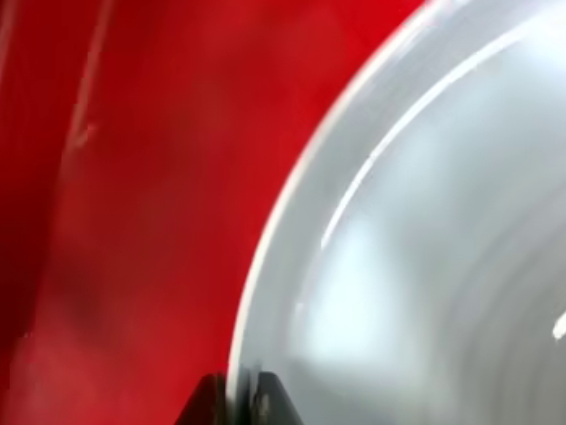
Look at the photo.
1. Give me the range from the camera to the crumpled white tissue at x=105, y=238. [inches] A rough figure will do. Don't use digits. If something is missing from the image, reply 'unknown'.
unknown
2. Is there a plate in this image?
yep
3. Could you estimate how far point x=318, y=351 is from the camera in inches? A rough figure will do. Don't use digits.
four inches
